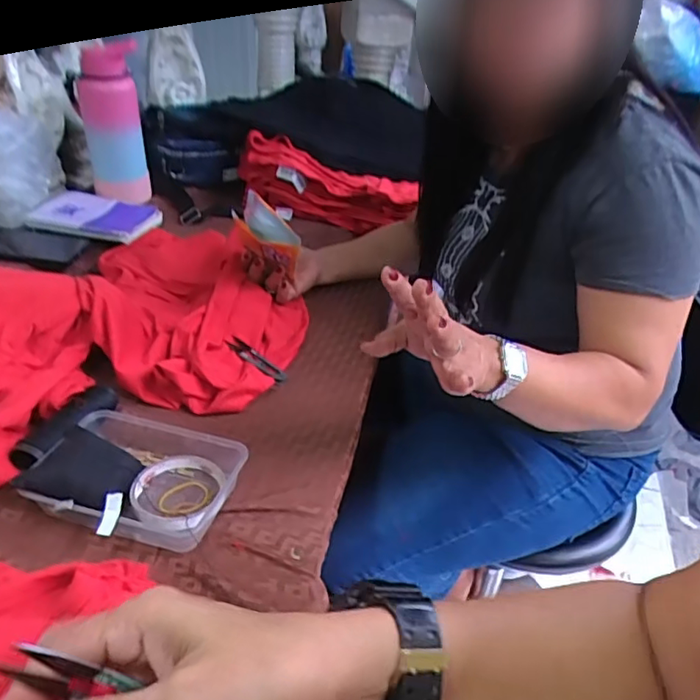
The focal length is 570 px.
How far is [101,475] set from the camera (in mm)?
504

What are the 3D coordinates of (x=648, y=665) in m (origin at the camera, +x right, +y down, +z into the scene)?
(0.157, 0.166, 0.303)

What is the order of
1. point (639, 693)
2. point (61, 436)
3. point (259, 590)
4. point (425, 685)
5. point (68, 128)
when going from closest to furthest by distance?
1. point (425, 685)
2. point (639, 693)
3. point (259, 590)
4. point (61, 436)
5. point (68, 128)

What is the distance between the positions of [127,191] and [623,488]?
36.90 inches

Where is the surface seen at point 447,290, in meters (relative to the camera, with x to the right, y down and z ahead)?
(0.132, -0.081, 0.776)

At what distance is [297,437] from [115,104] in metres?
0.686

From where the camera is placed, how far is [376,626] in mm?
257

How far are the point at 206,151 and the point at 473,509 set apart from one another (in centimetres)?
81.4

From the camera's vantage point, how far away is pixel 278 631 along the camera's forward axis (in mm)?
238

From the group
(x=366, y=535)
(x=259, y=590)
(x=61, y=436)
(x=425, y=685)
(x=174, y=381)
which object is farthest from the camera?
(x=366, y=535)

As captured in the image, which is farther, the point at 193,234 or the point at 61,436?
the point at 193,234

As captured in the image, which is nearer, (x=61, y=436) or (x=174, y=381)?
(x=61, y=436)

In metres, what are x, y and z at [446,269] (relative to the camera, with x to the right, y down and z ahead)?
(0.129, -0.107, 0.763)

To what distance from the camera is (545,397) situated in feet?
1.742

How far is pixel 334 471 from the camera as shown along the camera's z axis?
1.938ft

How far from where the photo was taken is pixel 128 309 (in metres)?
0.704

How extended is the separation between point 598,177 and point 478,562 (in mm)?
464

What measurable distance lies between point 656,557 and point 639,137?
3.471 feet

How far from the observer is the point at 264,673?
0.733ft

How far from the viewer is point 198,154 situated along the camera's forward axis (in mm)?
1082

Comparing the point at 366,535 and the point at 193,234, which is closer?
the point at 366,535

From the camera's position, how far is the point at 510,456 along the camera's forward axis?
27.22 inches

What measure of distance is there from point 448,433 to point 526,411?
199mm
